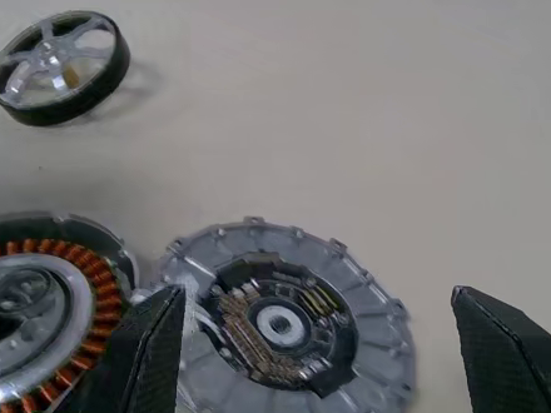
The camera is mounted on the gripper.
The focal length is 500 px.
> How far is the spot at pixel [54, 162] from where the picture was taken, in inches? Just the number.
9.2
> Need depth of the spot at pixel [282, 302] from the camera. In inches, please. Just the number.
6.0
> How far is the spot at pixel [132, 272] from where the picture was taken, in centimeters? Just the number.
14.7
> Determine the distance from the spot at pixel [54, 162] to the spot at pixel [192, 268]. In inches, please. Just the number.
4.9
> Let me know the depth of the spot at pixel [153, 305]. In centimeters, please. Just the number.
9.4
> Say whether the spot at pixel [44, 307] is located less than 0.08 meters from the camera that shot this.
No.
